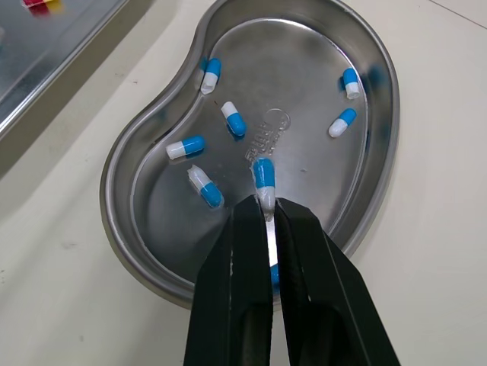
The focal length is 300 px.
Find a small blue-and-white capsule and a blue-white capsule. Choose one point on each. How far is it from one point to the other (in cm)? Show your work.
Small blue-and-white capsule: at (347, 117), depth ~ 16.5 cm
Blue-white capsule: at (192, 145), depth ~ 14.7 cm
Offset in the image plane ~ 8.6 cm
Depth offset = 16.5 - 14.7 = 1.8 cm
Straight-line distance = sqrt(offset in the image plane**2 + depth offset**2) = sqrt(8.6**2 + 1.8**2) = 8.8 cm
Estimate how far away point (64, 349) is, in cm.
12.2
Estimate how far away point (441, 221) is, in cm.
16.1
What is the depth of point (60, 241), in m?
0.134
